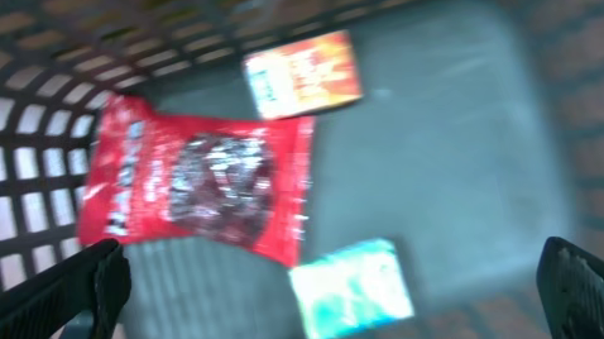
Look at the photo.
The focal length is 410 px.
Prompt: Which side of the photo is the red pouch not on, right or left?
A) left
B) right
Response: B

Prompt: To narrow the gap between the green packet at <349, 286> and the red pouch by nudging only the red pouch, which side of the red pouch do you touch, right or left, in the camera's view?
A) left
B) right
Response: A

